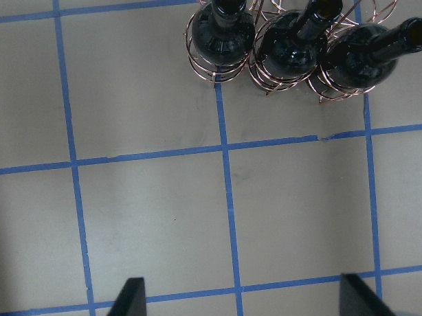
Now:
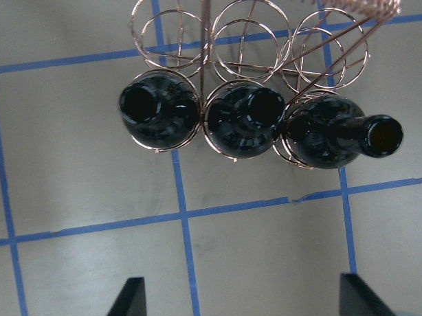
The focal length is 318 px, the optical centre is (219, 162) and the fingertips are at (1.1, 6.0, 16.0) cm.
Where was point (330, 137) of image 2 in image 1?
[368, 53]
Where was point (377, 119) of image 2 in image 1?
[413, 19]
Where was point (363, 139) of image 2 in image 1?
[402, 39]
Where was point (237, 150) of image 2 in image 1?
[287, 66]
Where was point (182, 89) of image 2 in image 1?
[246, 12]
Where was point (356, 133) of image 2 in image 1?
[394, 36]
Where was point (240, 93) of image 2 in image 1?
[291, 16]
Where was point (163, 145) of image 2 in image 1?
[223, 60]
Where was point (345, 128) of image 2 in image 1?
[381, 39]
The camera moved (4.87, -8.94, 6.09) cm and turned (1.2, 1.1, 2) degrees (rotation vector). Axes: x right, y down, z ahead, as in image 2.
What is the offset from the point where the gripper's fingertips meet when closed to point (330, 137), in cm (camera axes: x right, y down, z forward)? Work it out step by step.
Same point in image 1: (368, 53)
Lens distortion: small
Without the rotation = (368, 53) rotated by (-1.2, -1.1, -2) degrees = (356, 56)
Shift in y = 56 - 137 = -81 px
Pixels from centre = 56 - 162 = -106 px
Depth = (focal length × move down - pixels from centre × move ahead) / shift = (318 × (-8.94) - (-106) × 6.09) / (-81) = (-2842.92 - (-645.54)) / (-81) = -2197.38 / (-81) = 27.1 cm
Right of the camera = (x - centre x) × depth / focal length = (330 - 219) × 27.1 / 318 = 9.5 cm
Down from the camera = (y - centre y) × depth / focal length = (137 - 162) × 27.1 / 318 = -2.1 cm
Offset = (right, down, depth) - fingertips = (9.5, -2.1, 27.1) - (1.1, 6.0, 16.0) = (8.4, -8.1, 11.1) cm
Between the fingers? no
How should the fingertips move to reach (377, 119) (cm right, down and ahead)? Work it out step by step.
Same point in image 1: (413, 19)
Lens distortion: small
Without the rotation = (413, 19) rotated by (-1.2, -1.1, -2) degrees = (398, 22)
Shift in y = 22 - 119 = -97 px
Pixels from centre = 22 - 162 = -140 px
Depth = (focal length × move down - pixels from centre × move ahead) / shift = (318 × (-8.94) - (-140) × 6.09) / (-97) = (-2842.92 - (-852.6)) / (-97) = -1990.32 / (-97) = 20.5 cm
Right of the camera = (x - centre x) × depth / focal length = (377 - 219) × 20.5 / 318 = 10.2 cm
Down from the camera = (y - centre y) × depth / focal length = (119 - 162) × 20.5 / 318 = -2.8 cm
Offset = (right, down, depth) - fingertips = (10.2, -2.8, 20.5) - (1.1, 6.0, 16.0) = (9.1, -8.8, 4.5) cm
Between the fingers? no
